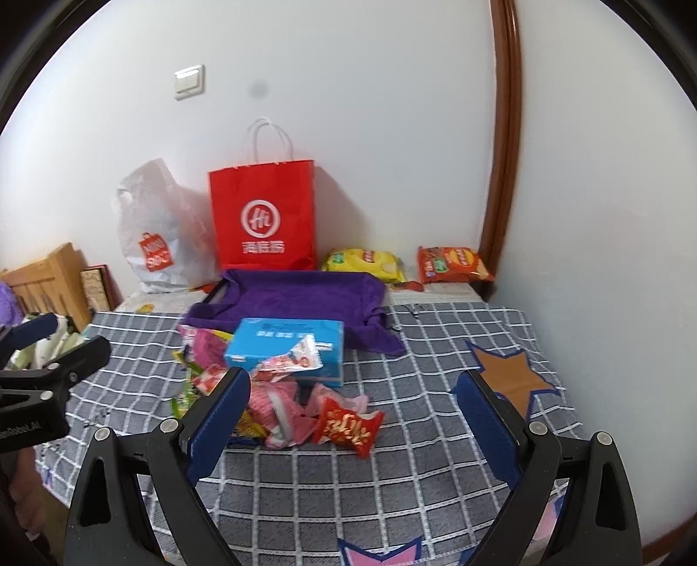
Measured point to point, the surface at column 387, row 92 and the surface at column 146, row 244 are 66.8 cm apart.
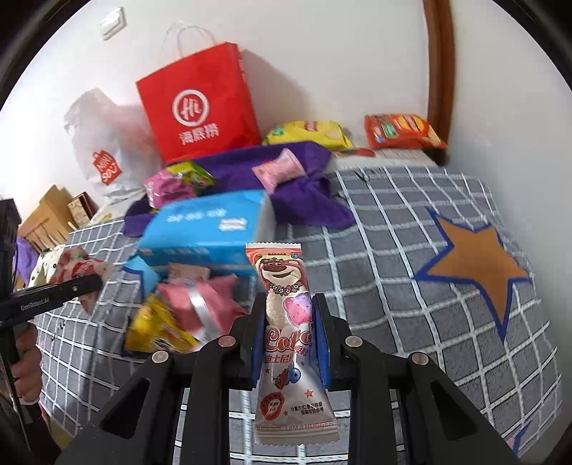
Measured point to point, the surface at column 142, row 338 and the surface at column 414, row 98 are 69.6 cm apart.
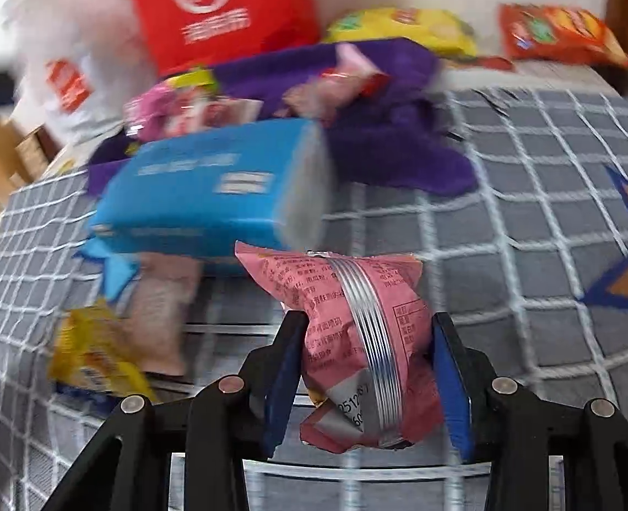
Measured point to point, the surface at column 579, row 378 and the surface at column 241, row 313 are 18.2 cm apart.
